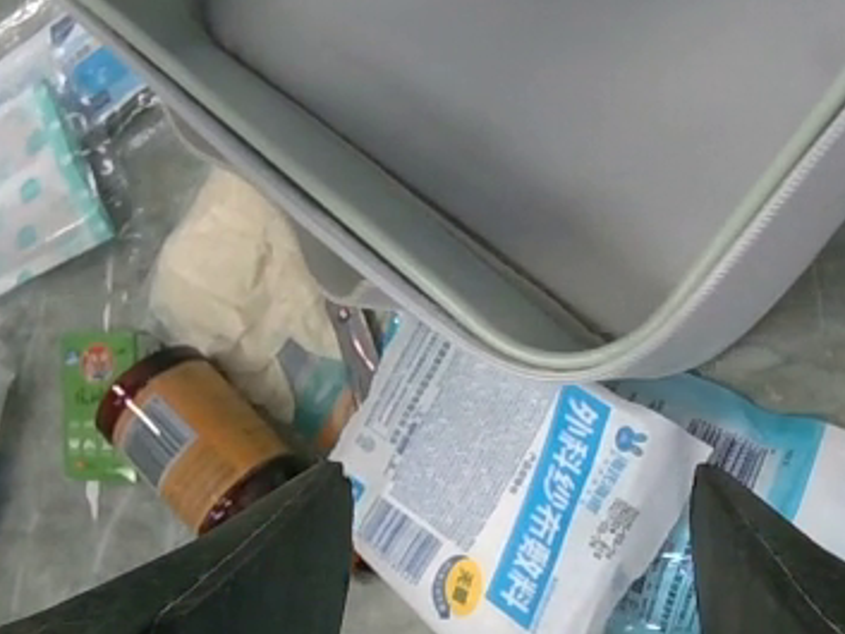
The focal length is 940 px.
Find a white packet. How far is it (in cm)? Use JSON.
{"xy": [515, 501], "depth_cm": 28.4}
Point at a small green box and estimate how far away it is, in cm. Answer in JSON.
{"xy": [94, 357], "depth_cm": 35.6}
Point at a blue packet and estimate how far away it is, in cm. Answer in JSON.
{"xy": [834, 479], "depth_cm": 28.2}
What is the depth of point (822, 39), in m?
0.29
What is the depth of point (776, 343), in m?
0.29
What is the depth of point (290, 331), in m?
0.34
